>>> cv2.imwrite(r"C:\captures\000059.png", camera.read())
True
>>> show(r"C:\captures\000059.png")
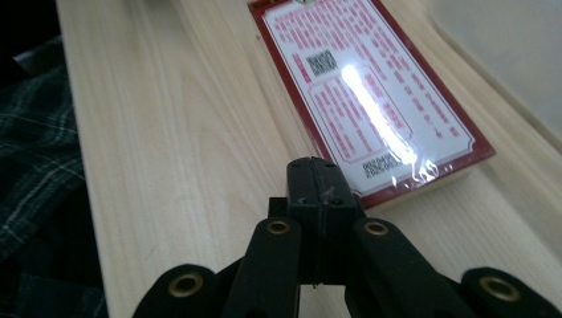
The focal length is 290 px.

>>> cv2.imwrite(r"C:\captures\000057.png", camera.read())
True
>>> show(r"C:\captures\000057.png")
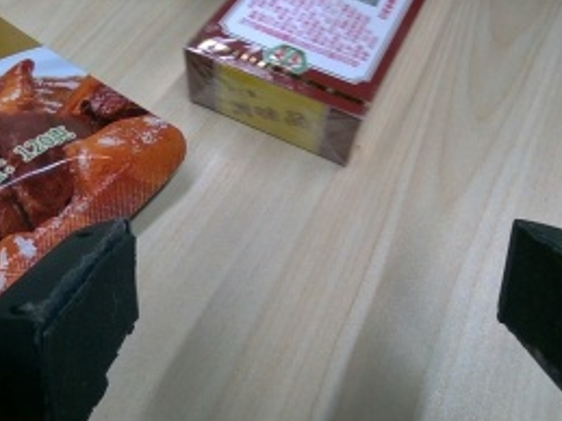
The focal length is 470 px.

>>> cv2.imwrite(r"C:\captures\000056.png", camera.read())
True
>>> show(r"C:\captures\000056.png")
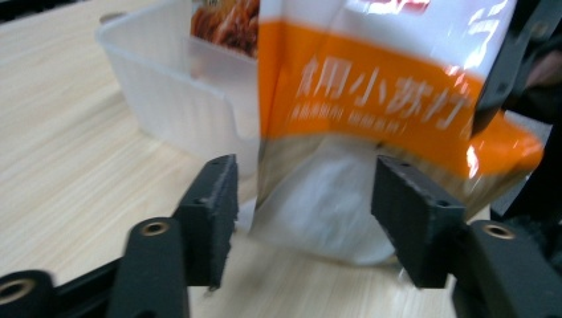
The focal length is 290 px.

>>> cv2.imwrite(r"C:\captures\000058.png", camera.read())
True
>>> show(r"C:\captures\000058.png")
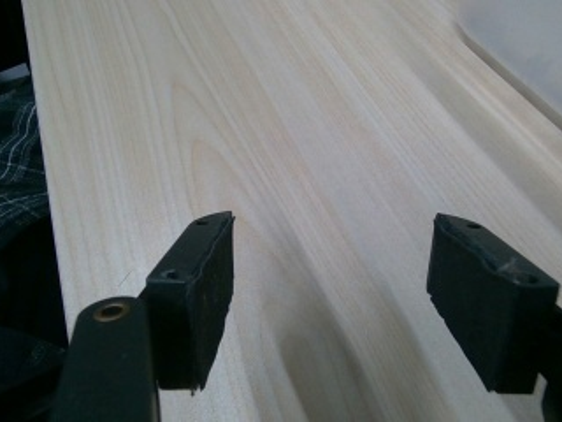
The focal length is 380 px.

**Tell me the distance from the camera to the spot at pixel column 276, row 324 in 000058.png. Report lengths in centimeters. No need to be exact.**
13 centimetres.

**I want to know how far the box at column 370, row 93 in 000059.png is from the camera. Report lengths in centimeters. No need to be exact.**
12 centimetres.

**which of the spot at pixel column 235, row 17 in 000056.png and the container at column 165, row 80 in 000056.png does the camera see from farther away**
The spot at pixel column 235, row 17 in 000056.png.

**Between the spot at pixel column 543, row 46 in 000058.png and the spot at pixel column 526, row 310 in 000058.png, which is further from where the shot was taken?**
The spot at pixel column 543, row 46 in 000058.png.

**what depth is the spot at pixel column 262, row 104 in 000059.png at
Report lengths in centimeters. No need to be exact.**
16 centimetres.

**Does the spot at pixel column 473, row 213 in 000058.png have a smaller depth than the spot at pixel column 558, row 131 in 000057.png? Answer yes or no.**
Yes.

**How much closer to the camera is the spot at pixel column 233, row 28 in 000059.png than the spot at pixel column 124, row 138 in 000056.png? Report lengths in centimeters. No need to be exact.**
8 centimetres.

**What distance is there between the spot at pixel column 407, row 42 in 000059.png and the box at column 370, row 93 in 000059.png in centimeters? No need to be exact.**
3 centimetres.

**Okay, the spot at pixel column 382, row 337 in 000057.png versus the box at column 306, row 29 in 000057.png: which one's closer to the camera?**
The spot at pixel column 382, row 337 in 000057.png.

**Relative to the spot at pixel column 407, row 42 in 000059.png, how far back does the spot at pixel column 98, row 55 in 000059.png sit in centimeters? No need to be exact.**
7 centimetres.

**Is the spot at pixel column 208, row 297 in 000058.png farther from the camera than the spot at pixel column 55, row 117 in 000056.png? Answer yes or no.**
No.

